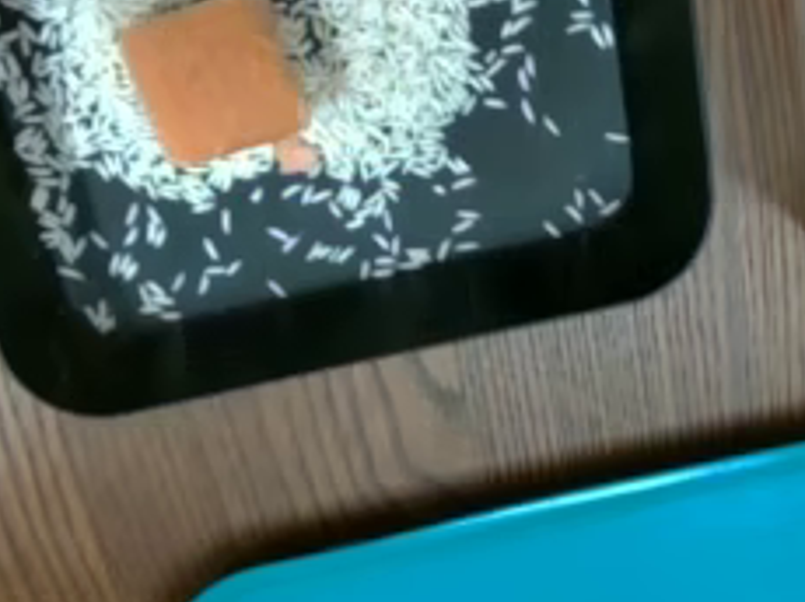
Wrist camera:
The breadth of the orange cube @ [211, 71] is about 1.4 inches.
